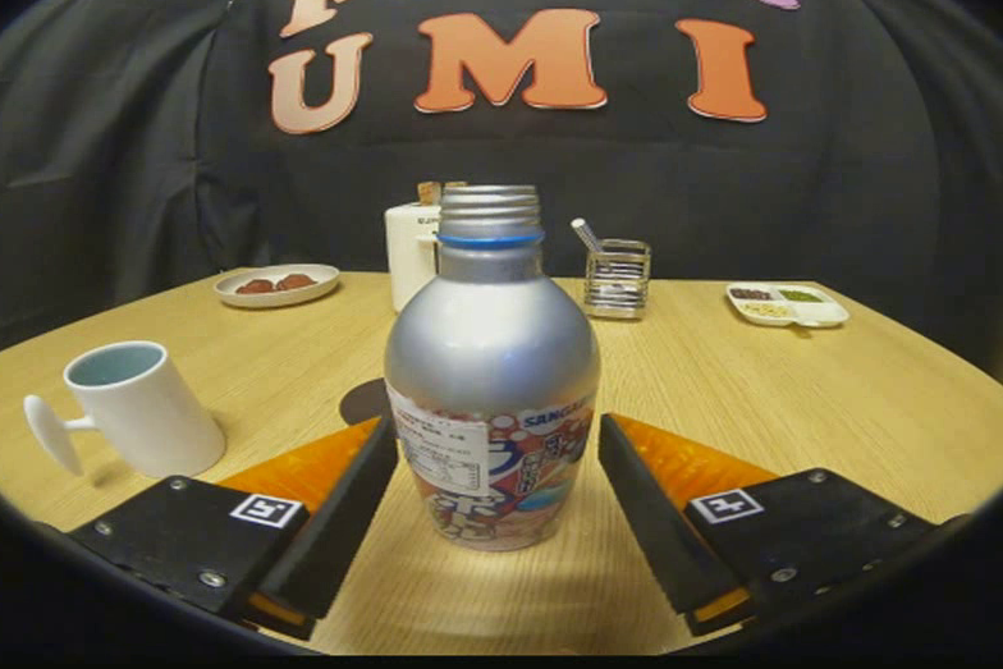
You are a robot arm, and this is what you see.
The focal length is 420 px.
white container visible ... yes
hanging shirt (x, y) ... not in view
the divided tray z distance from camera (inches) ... 18.9
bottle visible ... yes
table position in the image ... [806, 406]
